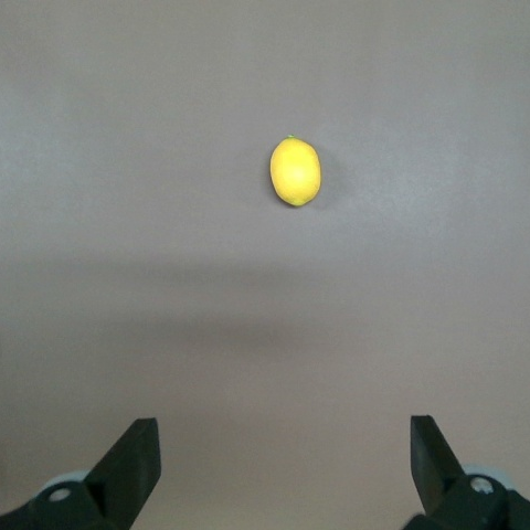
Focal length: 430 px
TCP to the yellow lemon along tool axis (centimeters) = 38.1
